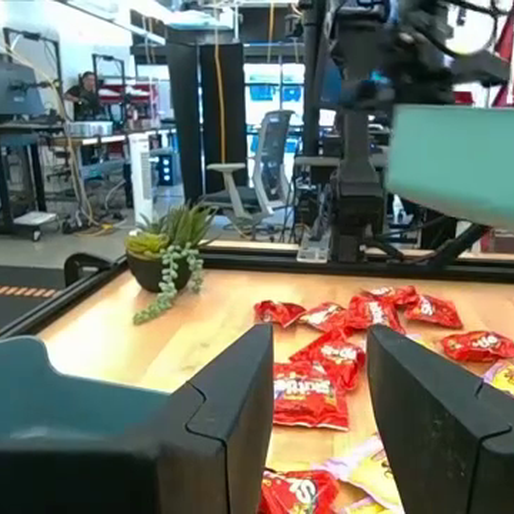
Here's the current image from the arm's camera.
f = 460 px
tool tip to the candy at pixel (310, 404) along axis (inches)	9.0
